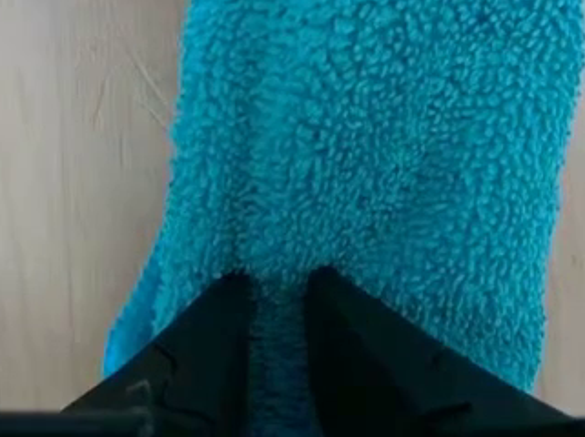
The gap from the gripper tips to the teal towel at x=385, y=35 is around 5.0 cm.
